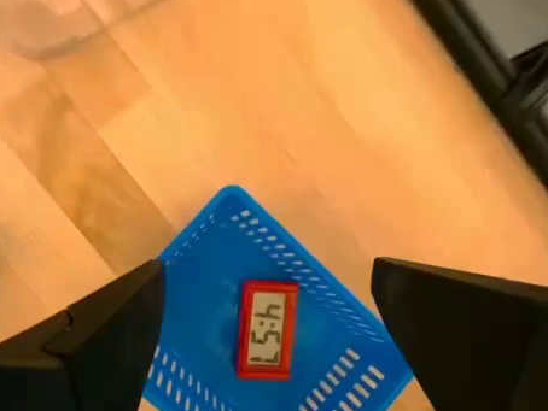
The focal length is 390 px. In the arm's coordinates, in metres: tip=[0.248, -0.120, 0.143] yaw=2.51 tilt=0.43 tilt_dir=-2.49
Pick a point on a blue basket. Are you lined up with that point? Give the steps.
Blue basket: pixel (234, 247)
Spot straight below the gripper: (223, 251)
Offset right in the image: about 0.008 m
Offset up in the image: about 0.002 m
Image right, in the arm's axes = (cos(yaw), sin(yaw)) = (cos(2.51), sin(2.51)) = (-0.807, 0.590)
Image up, in the arm's axes = (-sin(yaw), cos(yaw)) = (-0.590, -0.807)
Move = offset right * image right + offset up * image up = 0.008 * (-0.807, 0.590) + 0.002 * (-0.590, -0.807) = (-0.008, 0.003) m
New position = tip + move = (0.248, -0.120) + (-0.008, 0.003) = (0.240, -0.117) m
Distance to move = sqrt((-0.008)^2 + 0.003^2) = 0.009 m
Lined up (within 0.02 m)? 0.009 < 0.02, so yes
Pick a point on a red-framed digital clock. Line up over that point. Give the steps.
Red-framed digital clock: pixel (269, 297)
Spot straight below the gripper: (223, 251)
Offset right in the image: about 0.029 m
Offset up in the image: about -0.030 m
Image right, in the arm's axes = (cos(yaw), sin(yaw)) = (cos(2.51), sin(2.51)) = (-0.807, 0.590)
Image up, in the arm's axes = (-sin(yaw), cos(yaw)) = (-0.590, -0.807)
Move = offset right * image right + offset up * image up = 0.029 * (-0.807, 0.590) + (-0.030) * (-0.590, -0.807) = (-0.006, 0.041) m
New position = tip + move = (0.248, -0.120) + (-0.006, 0.041) = (0.242, -0.079) m
Distance to move = sqrt((-0.006)^2 + 0.041^2) = 0.041 m
Lined up before moving (within 0.02 m)? 0.041 >= 0.02, so no
